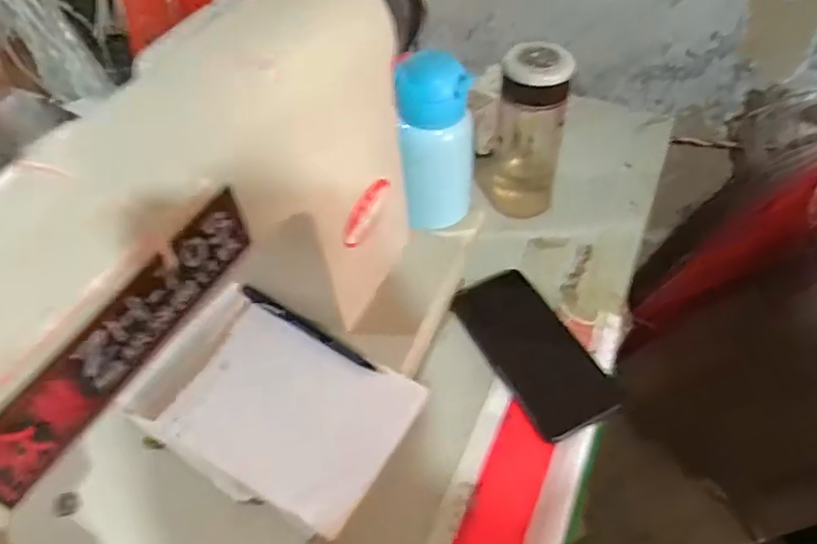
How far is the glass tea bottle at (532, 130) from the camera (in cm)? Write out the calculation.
Endpoints: (540, 41), (508, 216)
Actual span ≈ 18.5 cm
Apparent span = √((540 − 508)² + (216 − 41)²) = 178 px
Focal length ≈ 590 px
Depth = focal length × actual span / apparent span = 590 × 18.5 / 178 = 61.3 cm
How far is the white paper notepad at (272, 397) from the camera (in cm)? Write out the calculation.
Endpoints: (169, 343), (376, 479)
Actual span ≈ 18.9 cm
Apparent span = √((376 − 169)² + (479 − 343)²) = 248 px
Depth = focal length × actual span / apparent span = 590 × 18.9 / 248 = 45.0 cm
